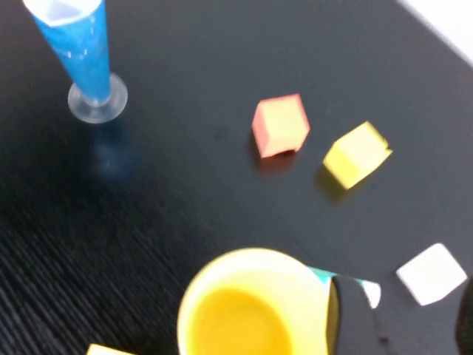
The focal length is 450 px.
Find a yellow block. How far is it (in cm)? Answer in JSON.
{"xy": [357, 154], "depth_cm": 38.6}
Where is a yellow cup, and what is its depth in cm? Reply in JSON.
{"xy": [255, 302], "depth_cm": 29.8}
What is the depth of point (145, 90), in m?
0.43
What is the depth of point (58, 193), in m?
0.38
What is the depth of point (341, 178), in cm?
40.7
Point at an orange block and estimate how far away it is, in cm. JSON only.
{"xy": [281, 127], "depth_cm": 38.2}
